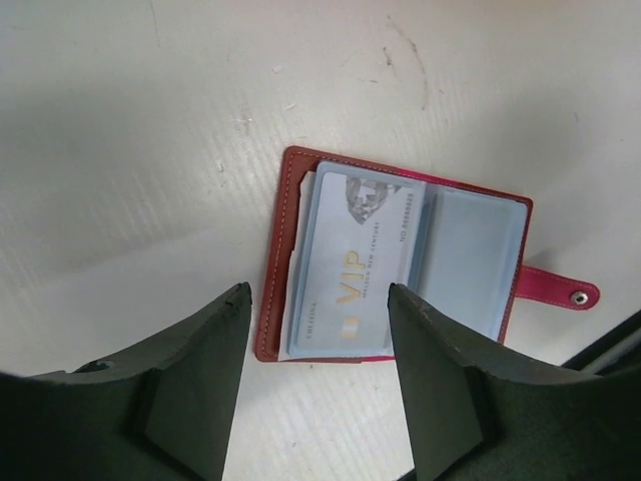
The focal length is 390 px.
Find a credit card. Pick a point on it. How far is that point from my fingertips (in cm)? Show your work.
Where the fingertips would meet: pixel (318, 292), depth ≈ 14.9 cm
Credit card: pixel (364, 217), depth ≈ 19.5 cm
Forward = object depth - fingertip depth = 19.5 - 14.9 = 4.6 cm
Right of the fingertips ≈ 2.2 cm
Down from the fingertips ≈ -3.1 cm
Distance = √(forward² + right² + down²) = √(4.6² + 2.2² + (-3.1)²) = 6.0 cm
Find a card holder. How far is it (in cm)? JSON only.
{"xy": [482, 217], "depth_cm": 21.9}
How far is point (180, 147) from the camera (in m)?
0.161
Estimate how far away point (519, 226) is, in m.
0.243
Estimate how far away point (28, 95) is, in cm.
13.9
